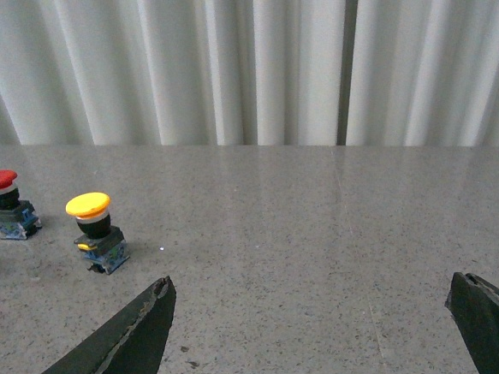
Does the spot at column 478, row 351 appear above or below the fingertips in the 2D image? below
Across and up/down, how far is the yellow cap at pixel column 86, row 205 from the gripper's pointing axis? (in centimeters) 18.2 left, 8.5 down
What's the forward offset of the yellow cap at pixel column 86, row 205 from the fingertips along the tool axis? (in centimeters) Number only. 19.7
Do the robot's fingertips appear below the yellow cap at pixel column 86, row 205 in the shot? yes
